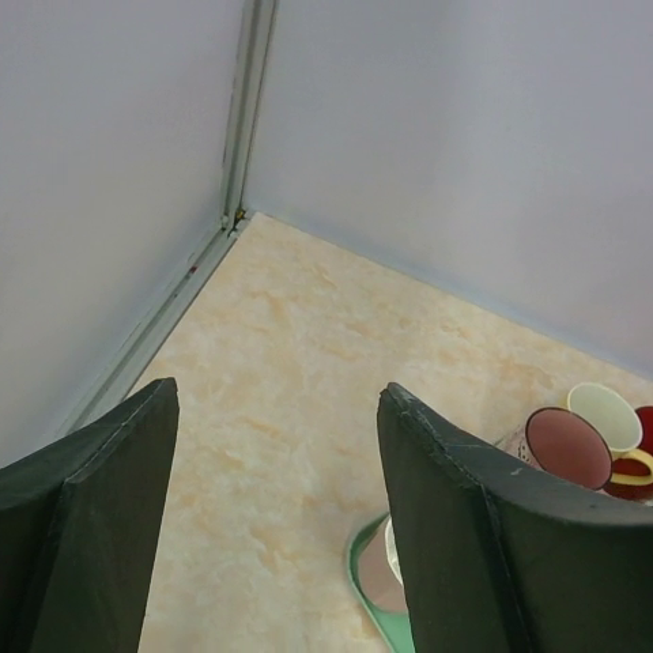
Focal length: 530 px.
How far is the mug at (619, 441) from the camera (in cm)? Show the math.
Physical span ≈ 11.8 cm
Endpoints: (585, 383), (645, 485)
Span in the image = sqrt((645 - 585)^2 + (485 - 383)^2) = 118 px
Depth = focal length * physical span / span in the image = 530 * 11.8 / 118 = 53.0 cm
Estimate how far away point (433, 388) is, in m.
0.673
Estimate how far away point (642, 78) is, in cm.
51.6
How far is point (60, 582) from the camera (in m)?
0.072
